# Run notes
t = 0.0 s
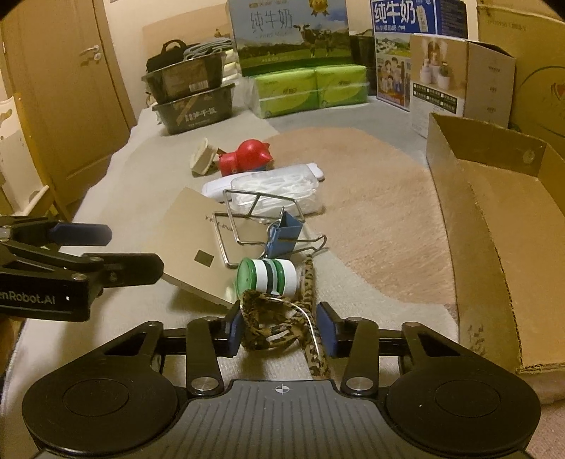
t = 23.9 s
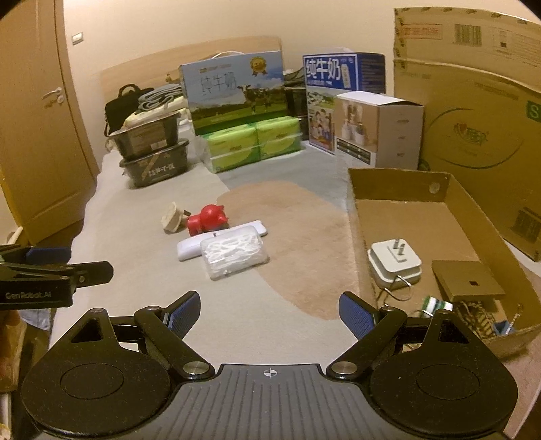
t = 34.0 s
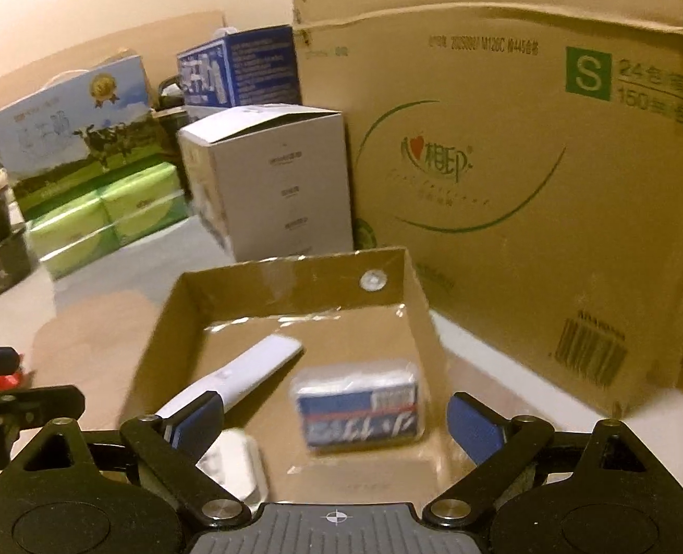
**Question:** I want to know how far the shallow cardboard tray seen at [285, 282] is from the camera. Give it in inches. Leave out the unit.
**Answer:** 13.9

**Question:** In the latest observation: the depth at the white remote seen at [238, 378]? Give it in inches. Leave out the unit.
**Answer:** 11.0

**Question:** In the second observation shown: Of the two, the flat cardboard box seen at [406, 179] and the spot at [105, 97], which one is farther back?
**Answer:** spot at [105, 97]

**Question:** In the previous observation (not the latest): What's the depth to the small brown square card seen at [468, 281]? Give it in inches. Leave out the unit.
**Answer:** 9.2

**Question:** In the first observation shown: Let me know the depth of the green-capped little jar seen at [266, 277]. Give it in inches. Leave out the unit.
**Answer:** 6.3

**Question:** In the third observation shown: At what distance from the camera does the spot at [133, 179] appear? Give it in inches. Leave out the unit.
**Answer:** 21.5

